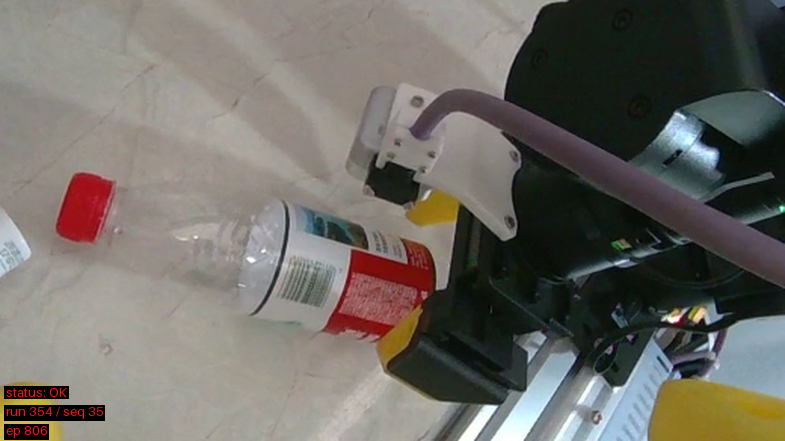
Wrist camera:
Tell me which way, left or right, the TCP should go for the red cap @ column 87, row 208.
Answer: left
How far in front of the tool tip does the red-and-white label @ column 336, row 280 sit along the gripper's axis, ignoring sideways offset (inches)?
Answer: 7.1
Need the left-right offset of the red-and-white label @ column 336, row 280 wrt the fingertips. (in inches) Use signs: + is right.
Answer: -0.3
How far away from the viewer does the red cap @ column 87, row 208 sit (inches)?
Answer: 10.6
